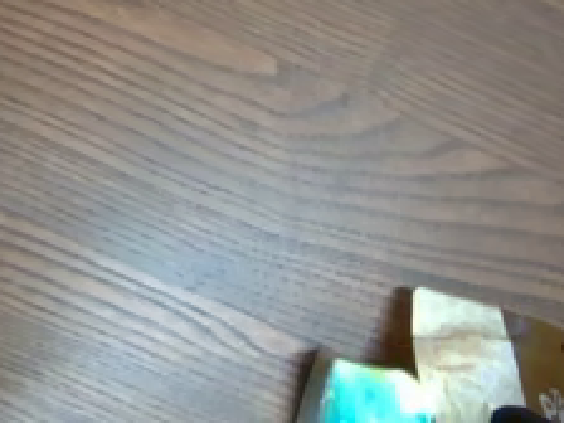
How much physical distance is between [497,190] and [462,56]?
0.070 meters

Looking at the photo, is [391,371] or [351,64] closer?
[391,371]

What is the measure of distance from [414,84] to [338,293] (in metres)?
0.113

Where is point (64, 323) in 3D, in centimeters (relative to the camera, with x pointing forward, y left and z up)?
(36.8, 9.9, -5.2)

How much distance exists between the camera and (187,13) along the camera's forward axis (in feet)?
1.309

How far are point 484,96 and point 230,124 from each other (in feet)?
0.444

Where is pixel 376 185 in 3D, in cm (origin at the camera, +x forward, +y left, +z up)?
(42.6, -4.4, 1.4)

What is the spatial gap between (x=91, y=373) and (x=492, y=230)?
212mm

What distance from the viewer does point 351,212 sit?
420 millimetres

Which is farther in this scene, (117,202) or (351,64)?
(351,64)

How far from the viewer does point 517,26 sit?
46.1 cm

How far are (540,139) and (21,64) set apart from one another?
0.267 meters

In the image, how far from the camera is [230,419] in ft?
1.288

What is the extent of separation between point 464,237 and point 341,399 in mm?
112

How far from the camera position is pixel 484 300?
442 millimetres

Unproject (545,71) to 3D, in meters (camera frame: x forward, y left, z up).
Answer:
(0.464, -0.132, 0.074)

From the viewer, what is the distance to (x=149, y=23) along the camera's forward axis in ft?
1.286

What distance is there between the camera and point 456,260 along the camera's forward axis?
0.438 meters

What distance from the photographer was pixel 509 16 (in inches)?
18.09

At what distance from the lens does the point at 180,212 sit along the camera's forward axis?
15.37 inches
